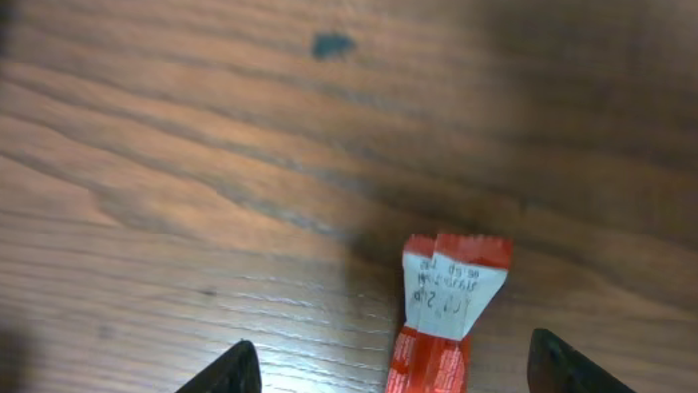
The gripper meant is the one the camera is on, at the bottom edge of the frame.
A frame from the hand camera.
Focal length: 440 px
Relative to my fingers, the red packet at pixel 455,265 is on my right.
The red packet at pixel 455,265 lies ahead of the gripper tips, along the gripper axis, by 42 mm.
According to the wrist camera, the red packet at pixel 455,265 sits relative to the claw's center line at 3 mm up.
